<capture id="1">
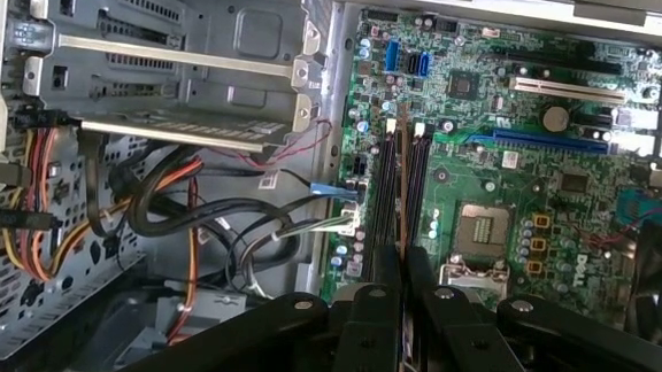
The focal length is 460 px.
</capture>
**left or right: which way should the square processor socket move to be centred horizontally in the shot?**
Left

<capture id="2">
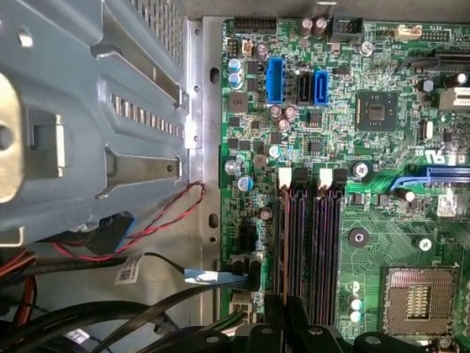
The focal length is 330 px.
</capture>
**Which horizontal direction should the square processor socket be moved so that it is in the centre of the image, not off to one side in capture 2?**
Left

